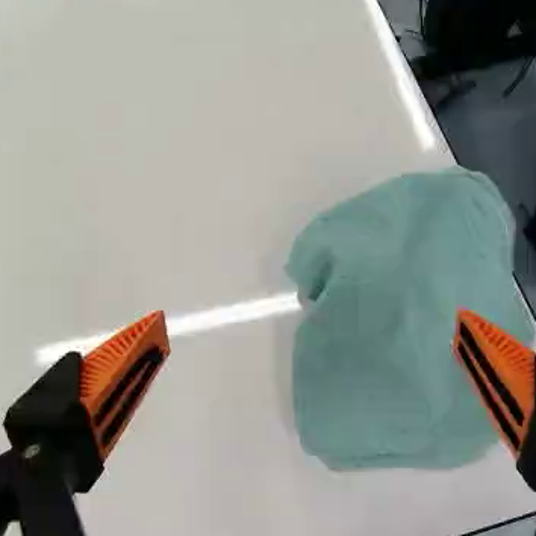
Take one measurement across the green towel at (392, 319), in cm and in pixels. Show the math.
Real size ≈ 15.3 cm
Edge pixels: (298, 324), (529, 314)
Apparent size = sqrt((529 - 298)^2 + (324 - 314)^2) = 231 px
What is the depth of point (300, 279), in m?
0.250
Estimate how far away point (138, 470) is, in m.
0.253
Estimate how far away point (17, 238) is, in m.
0.324
